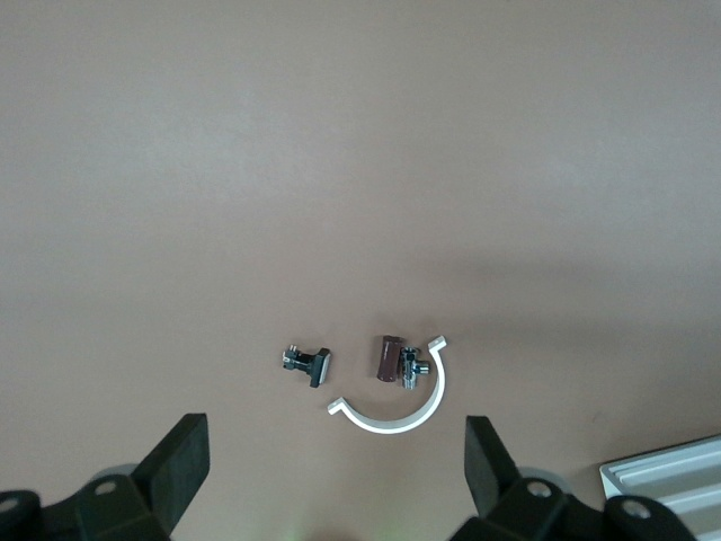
Question: Could you figure out which of point (316, 32) and point (498, 391) is farther away?
Answer: point (498, 391)

Question: What's the range from the camera to the white curved clip at (389, 427) (m)? Round it. Leave out the unit.
Answer: 0.64

Question: How far does the camera sit from point (334, 169) (m)? Round it. Leave out the unit.
Answer: 0.59

Question: I need to know which is nearer the camera, point (332, 303) or point (149, 480).
Answer: point (149, 480)

Question: Please report the distance between the lens and point (652, 139). (Unit: m) Round it. Leave out the unit.
Answer: 0.59

